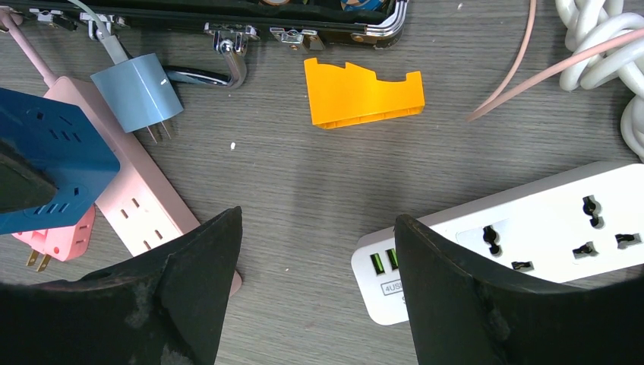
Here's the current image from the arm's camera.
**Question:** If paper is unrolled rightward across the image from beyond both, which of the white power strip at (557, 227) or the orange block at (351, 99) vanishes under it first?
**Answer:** the orange block

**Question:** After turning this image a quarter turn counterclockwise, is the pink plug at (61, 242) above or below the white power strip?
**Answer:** below

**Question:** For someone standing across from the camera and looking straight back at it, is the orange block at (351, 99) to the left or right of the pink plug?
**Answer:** left

